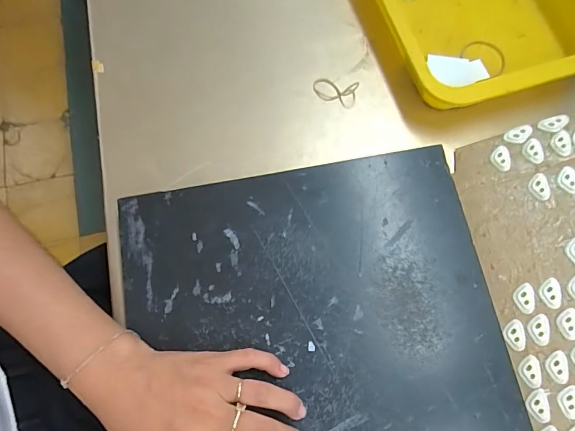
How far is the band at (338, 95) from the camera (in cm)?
40.4
